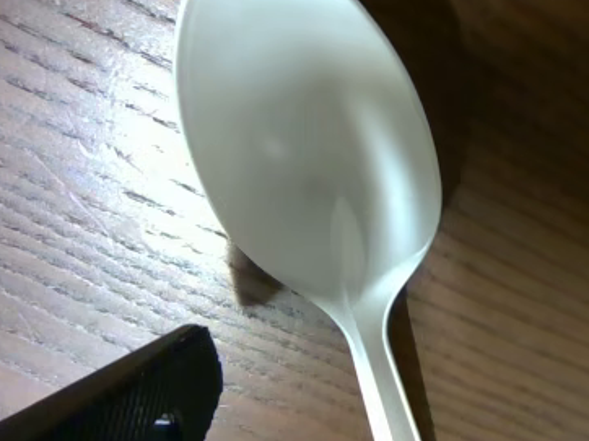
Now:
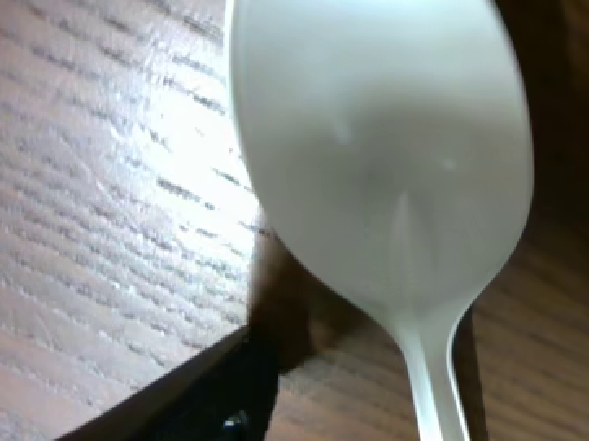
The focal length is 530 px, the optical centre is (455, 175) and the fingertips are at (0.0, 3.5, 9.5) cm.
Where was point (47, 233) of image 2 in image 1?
[26, 239]
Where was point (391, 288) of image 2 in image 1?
[330, 278]
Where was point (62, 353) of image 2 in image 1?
[43, 346]
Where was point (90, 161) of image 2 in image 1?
[62, 176]
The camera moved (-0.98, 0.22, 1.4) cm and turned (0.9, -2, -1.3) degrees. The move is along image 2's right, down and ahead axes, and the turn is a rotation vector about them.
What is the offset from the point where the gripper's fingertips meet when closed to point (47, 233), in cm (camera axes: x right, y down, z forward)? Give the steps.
Match in image 1: (26, 239)
Lens distortion: small
Corrected for the turn = (26, 239) rotated by (-0.9, 2, 1.3) degrees = (54, 236)
Parallax in x = 54 - 47 = 7 px, too small to triangulate
Depth ≈ 8.7 cm
Right of the camera = (x - centre x) * depth / focal length = (47 - 455) * 8.7 / 530 = -6.7 cm
Down from the camera = (y - centre y) * depth / focal length = (233 - 175) * 8.7 / 530 = 1.0 cm
From the fingertips = (right, down, depth) - fingertips = (-6.7, 1.0, 8.7) - (0.0, 3.5, 9.5) = (-6.7, -2.5, -0.8) cm
Would the fingertips close on that exact spot? no
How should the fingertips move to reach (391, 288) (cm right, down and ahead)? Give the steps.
Match in image 1: (330, 278)
Lens distortion: small
Corrected for the turn = (330, 278) rotated by (-0.9, 2, 1.3) degrees = (347, 283)
Parallax in x = 347 - 391 = -44 px
Pixels from centre = 347 - 455 = -108 px
Depth = (focal length * move right - pixels from centre * move ahead) / parallax = (530 * (-0.98) - (-108) * 1.4) / (-44) = (-519.4 - (-151.2)) / (-44) = -368.2 / (-44) = 8.4 cm
Right of the camera = (x - centre x) * depth / focal length = (391 - 455) * 8.4 / 530 = -1.0 cm
Down from the camera = (y - centre y) * depth / focal length = (288 - 175) * 8.4 / 530 = 1.8 cm
From the fingertips = (right, down, depth) - fingertips = (-1.0, 1.8, 8.4) - (0.0, 3.5, 9.5) = (-1.0, -1.7, -1.1) cm
Would the fingertips close on that exact spot? no
